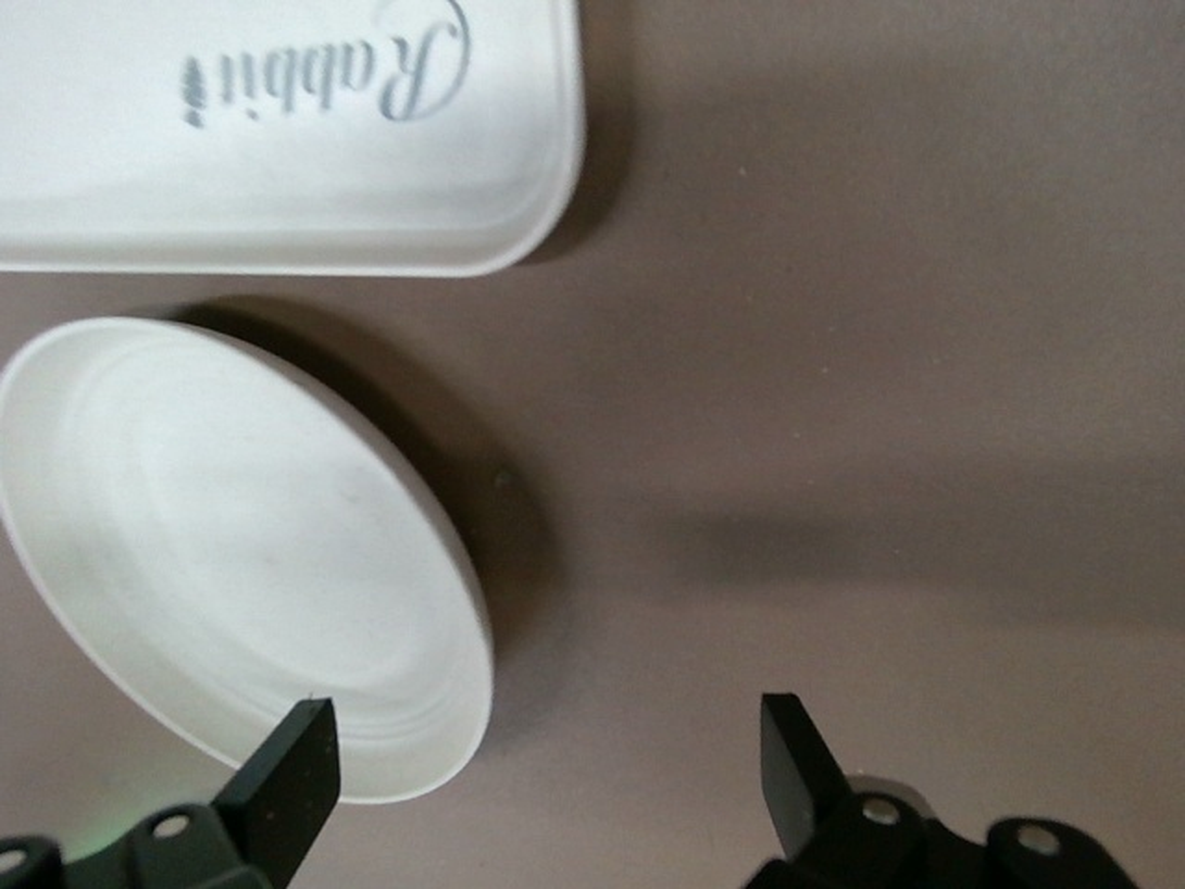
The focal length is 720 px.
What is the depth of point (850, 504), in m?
0.19
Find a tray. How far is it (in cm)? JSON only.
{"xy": [280, 165], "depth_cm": 19.0}
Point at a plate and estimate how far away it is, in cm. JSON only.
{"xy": [224, 538], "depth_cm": 27.1}
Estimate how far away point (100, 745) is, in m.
0.40
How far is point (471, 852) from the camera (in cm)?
32.6
